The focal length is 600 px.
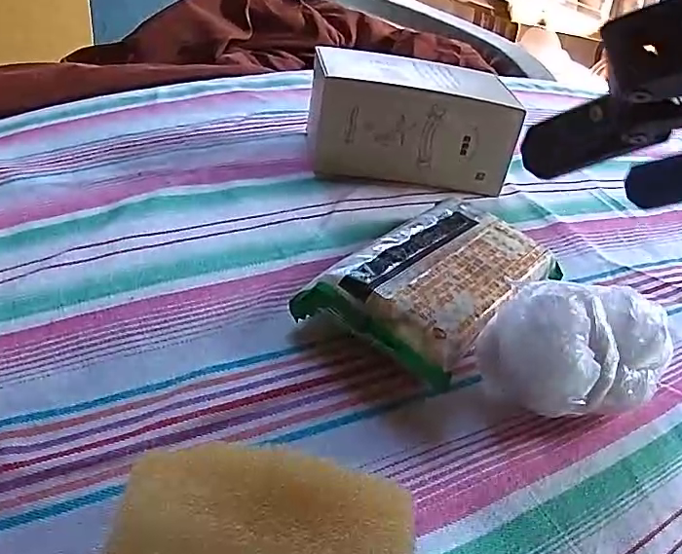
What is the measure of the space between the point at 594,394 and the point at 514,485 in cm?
3.8

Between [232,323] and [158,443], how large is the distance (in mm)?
53

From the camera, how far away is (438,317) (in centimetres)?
18.3

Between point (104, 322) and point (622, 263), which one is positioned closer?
point (104, 322)

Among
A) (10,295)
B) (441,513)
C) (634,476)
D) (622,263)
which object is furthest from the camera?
(622,263)

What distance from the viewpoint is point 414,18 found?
80.1 centimetres

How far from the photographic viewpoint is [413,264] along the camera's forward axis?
0.660 ft

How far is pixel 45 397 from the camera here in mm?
153

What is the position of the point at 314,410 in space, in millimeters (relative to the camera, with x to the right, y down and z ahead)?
(-7, 37, 164)

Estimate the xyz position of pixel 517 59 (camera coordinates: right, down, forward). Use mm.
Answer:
(220, -276, 684)

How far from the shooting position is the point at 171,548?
8.7cm

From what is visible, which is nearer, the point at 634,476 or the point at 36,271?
the point at 634,476

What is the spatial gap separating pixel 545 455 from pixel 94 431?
0.13m

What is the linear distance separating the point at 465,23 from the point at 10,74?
2.035 ft

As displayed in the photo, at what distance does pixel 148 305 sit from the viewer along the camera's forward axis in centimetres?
19.1

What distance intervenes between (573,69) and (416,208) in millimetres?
994

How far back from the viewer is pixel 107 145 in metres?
0.29

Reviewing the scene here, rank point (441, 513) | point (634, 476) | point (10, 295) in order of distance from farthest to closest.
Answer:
point (10, 295) → point (634, 476) → point (441, 513)

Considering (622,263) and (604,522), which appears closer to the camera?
(604,522)

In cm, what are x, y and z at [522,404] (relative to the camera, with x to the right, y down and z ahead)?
(5.5, 3.5, 17.0)

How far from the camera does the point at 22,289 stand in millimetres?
190

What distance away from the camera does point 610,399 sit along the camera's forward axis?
6.82 inches

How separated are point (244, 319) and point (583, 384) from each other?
0.350 feet
